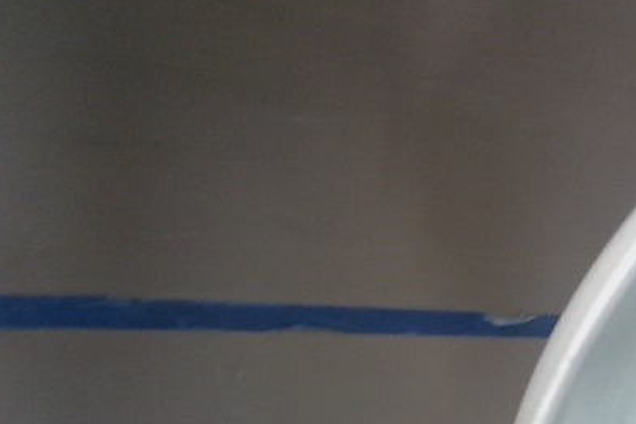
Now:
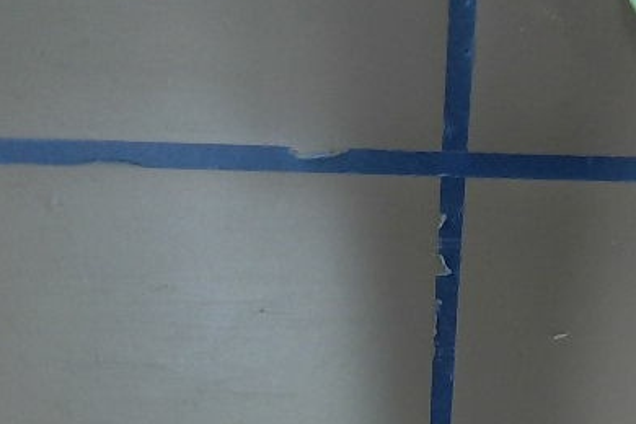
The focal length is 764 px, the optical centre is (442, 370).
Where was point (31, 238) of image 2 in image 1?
[195, 414]
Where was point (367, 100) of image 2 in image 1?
[564, 272]
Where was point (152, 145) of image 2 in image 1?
[359, 311]
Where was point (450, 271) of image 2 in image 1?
hidden
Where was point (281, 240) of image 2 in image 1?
[457, 403]
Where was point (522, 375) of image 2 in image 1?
out of view
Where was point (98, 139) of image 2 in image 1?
[304, 304]
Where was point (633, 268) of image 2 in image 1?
out of view
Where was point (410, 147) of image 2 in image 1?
hidden
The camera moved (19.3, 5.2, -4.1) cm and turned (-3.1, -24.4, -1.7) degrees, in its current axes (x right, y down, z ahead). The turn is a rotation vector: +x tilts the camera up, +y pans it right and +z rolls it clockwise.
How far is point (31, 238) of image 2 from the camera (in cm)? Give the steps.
Same point in image 1: (195, 414)
Lens distortion: small
Without the rotation = (195, 414) rotated by (3.1, 24.4, 1.7) degrees = (528, 369)
Disparity in x = 528 − 31 = 497 px
Pixels from centre = 528 − 442 = 86 px
Depth = (focal length × move right − pixels from centre × move ahead) / disparity = (764 × 19.3 − 86 × (-4.1)) / 497 = (14745.2 − (-352.6)) / 497 = 15097.8 / 497 = 30.4 cm
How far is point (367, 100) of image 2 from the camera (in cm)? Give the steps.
Same point in image 1: (564, 272)
Lens distortion: small
Without the rotation = (564, 272) rotated by (3.1, 24.4, 1.7) degrees = (955, 217)
Disparity in x = 955 − 367 = 588 px
Pixels from centre = 955 − 442 = 513 px
Depth = (focal length × move right − pixels from centre × move ahead) / disparity = (764 × 19.3 − 513 × (-4.1)) / 588 = (14745.2 − (-2103.3)) / 588 = 16848.5 / 588 = 28.7 cm
